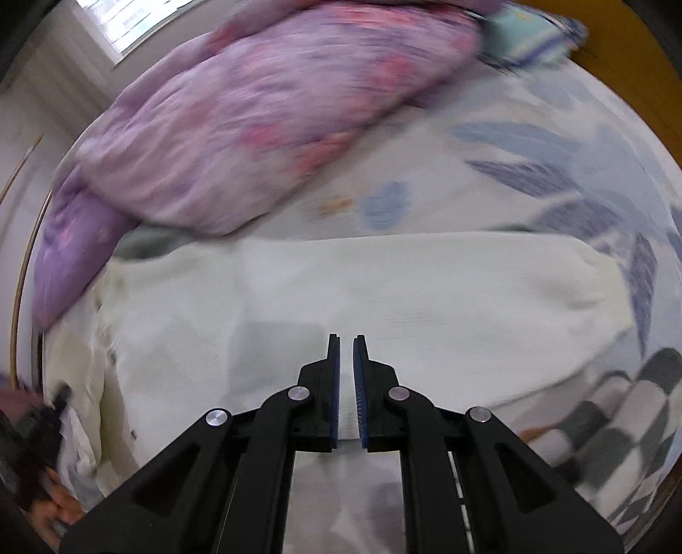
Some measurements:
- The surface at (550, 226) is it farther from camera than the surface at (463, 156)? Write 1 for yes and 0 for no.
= 0
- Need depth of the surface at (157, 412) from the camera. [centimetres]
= 23.2
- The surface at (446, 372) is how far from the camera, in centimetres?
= 19.3
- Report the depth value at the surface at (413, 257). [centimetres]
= 24.0
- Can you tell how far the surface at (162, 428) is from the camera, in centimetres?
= 22.5
